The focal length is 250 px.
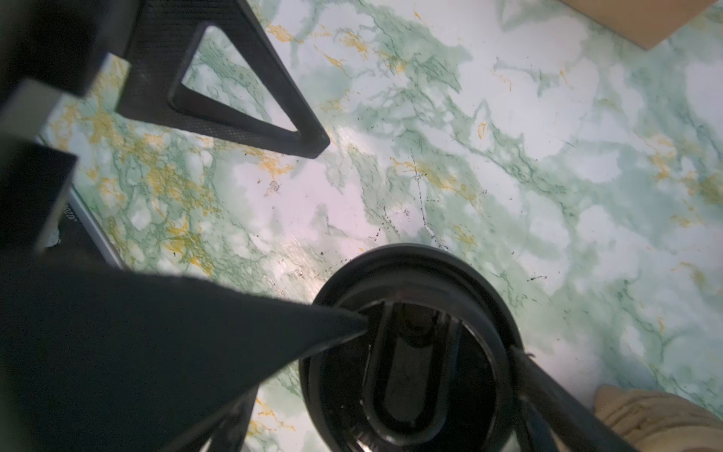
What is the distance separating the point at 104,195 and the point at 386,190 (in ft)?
0.868

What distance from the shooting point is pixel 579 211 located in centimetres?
19.7

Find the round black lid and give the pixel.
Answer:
(411, 352)

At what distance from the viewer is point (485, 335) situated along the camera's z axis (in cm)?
8.5

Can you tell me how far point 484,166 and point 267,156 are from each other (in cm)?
18.5

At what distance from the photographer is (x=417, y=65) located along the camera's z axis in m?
0.211

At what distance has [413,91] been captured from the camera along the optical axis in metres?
0.211

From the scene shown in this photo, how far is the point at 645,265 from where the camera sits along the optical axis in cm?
19.2

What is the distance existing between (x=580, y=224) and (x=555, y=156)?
5.3 centimetres

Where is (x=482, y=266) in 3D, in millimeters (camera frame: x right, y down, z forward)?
(86, 34, 203)

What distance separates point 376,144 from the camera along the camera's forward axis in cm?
21.4

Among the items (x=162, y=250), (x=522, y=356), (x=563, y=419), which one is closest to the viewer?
(x=563, y=419)

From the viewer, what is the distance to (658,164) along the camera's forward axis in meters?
0.192

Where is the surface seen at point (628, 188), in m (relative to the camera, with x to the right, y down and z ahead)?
(0.194, -0.023, 0.194)

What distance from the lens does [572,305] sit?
0.196 meters

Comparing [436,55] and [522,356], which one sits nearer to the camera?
[522,356]

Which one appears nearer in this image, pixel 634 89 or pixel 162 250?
pixel 634 89

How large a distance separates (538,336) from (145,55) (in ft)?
0.894
